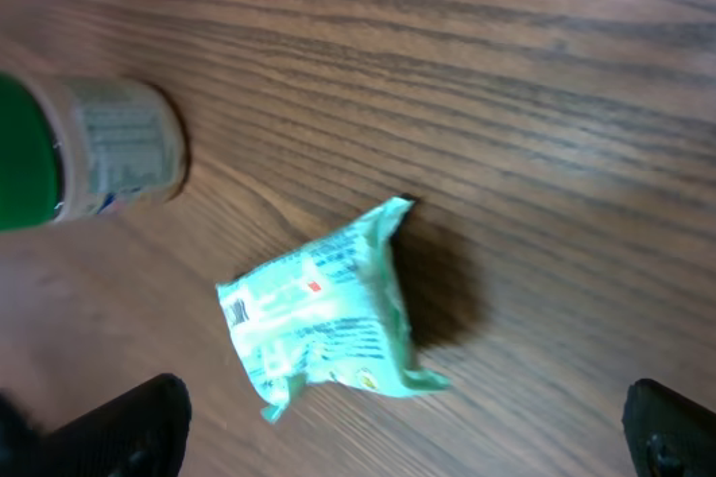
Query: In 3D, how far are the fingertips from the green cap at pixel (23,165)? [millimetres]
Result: Around 181 mm to the green cap at pixel (23,165).
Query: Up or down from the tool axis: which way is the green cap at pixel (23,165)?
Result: For pointing at the green cap at pixel (23,165), the required vertical shift in the gripper's frame is up.
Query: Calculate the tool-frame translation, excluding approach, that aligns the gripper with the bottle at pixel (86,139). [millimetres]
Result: In the gripper's own frame, pointing the fingers straight at the bottle at pixel (86,139) calls for a shift of 142 mm left and 33 mm up.
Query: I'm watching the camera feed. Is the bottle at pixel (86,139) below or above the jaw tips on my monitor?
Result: The bottle at pixel (86,139) appears above the jaw tips in the shot.
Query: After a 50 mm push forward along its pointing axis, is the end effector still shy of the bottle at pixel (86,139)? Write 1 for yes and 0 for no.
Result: 1
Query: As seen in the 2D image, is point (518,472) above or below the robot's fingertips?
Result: Point (518,472) appears below the robot's fingertips in the 2D image.
